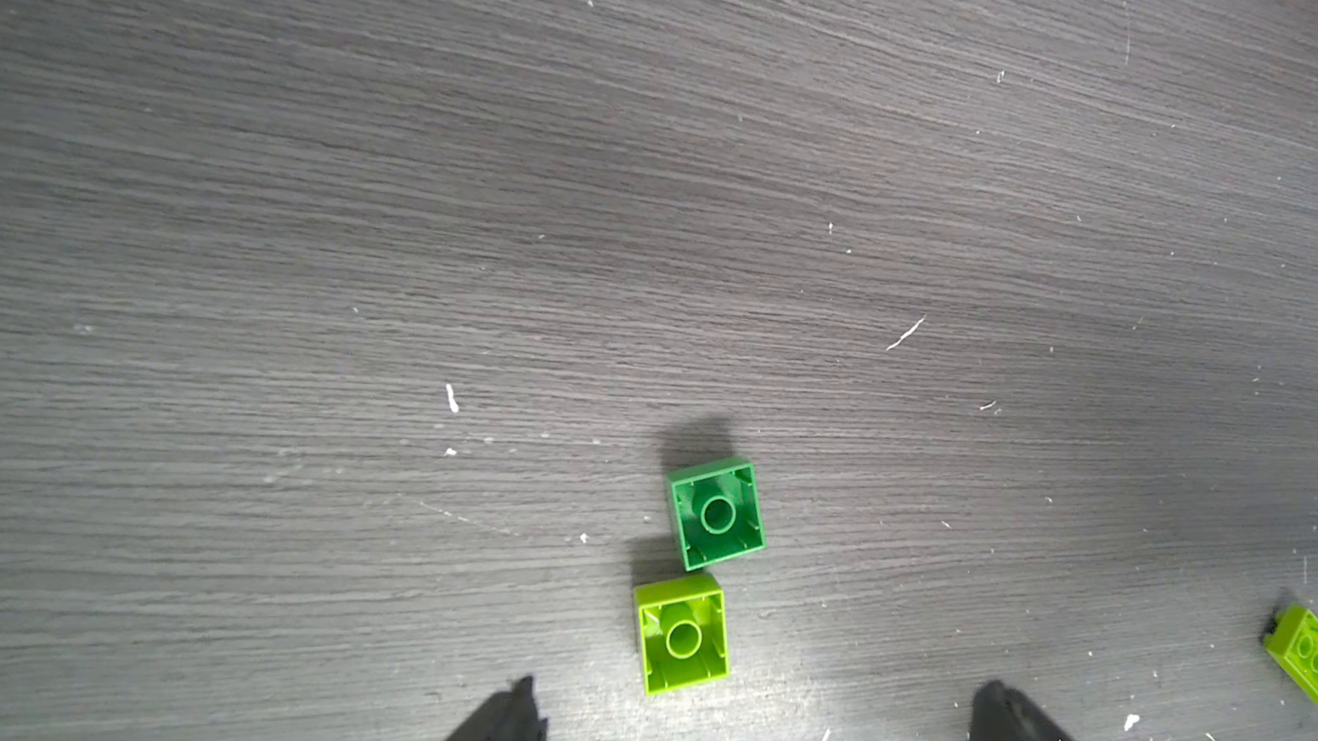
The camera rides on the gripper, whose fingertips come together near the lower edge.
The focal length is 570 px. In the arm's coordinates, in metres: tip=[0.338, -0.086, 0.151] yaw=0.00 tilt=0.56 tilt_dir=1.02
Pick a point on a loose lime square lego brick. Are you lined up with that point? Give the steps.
Loose lime square lego brick: at (682, 638)
Going straight down, the gripper lands at: (636, 540)
Gap right in the image ≈ 0.015 m
Gap up in the image ≈ -0.032 m
Image right, in the arm's axes = (cos(yaw), sin(yaw)) = (cos(0.00), sin(0.00)) = (1.000, 0.000)
Image up, in the arm's axes = (-sin(yaw), cos(yaw)) = (0.000, 1.000)
Move = gap right * image right + gap up * image up = 0.015 * (1.000, 0.000) + (-0.032) * (0.000, 1.000) = (0.015, -0.032) m
Target = tip + move = (0.338, -0.086) + (0.015, -0.032) = (0.353, -0.118) m
Distance to move = sqrt(0.015^2 + (-0.032)^2) = 0.035 m
Lined up (within 0.02 m)? 0.035 >= 0.02, so no
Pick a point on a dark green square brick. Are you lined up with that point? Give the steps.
Dark green square brick: at (716, 513)
Going straight down, the gripper lands at: (636, 540)
Gap right in the image ≈ 0.029 m
Gap up in the image ≈ 0.011 m
Image right, in the arm's axes = (cos(yaw), sin(yaw)) = (cos(0.00), sin(0.00)) = (1.000, 0.000)
Image up, in the arm's axes = (-sin(yaw), cos(yaw)) = (0.000, 1.000)
Move = gap right * image right + gap up * image up = 0.029 * (1.000, 0.000) + 0.011 * (0.000, 1.000) = (0.029, 0.011) m
Target = tip + move = (0.338, -0.086) + (0.029, 0.011) = (0.367, -0.075) m
Distance to move = sqrt(0.029^2 + 0.011^2) = 0.031 m
Lined up (within 0.02 m)? 0.031 >= 0.02, so no
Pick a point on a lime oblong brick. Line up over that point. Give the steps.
Lime oblong brick: at (1311, 657)
Going straight down, the gripper lands at: (636, 540)
Gap right in the image ≈ 0.390 m
Gap up in the image ≈ -0.092 m
Image right, in the arm's axes = (cos(yaw), sin(yaw)) = (cos(0.00), sin(0.00)) = (1.000, 0.000)
Image up, in the arm's axes = (-sin(yaw), cos(yaw)) = (0.000, 1.000)
Move = gap right * image right + gap up * image up = 0.390 * (1.000, 0.000) + (-0.092) * (0.000, 1.000) = (0.390, -0.092) m
Target = tip + move = (0.338, -0.086) + (0.390, -0.092) = (0.728, -0.178) m
Distance to move = sqrt(0.390^2 + (-0.092)^2) = 0.401 m
Lined up already (within 0.02 m)? 0.401 >= 0.02, so no
